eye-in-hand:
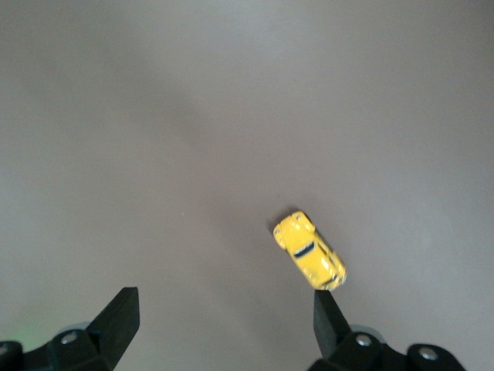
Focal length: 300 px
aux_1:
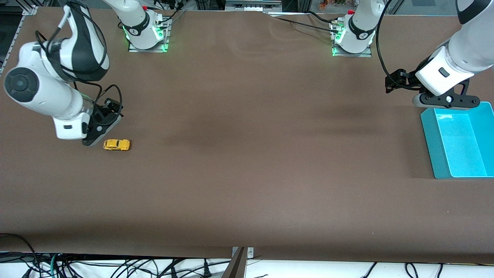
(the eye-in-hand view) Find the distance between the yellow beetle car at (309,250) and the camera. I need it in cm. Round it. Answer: 35 centimetres
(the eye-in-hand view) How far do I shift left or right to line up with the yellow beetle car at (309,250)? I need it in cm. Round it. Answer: 8 centimetres right
